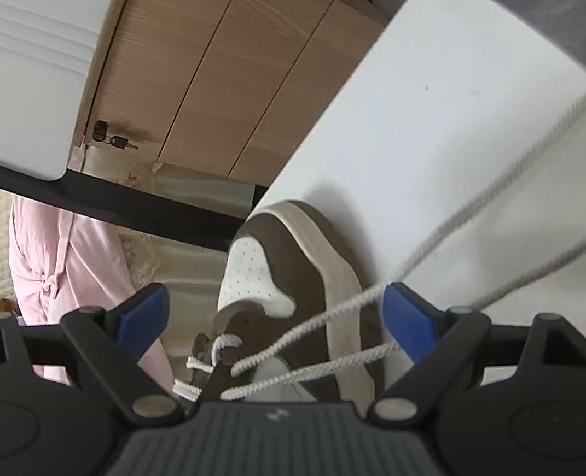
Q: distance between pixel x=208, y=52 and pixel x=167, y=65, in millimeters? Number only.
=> 68
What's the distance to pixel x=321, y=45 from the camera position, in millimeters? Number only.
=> 608
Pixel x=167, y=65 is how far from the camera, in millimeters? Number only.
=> 571
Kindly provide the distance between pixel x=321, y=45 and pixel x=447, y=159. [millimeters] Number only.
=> 487
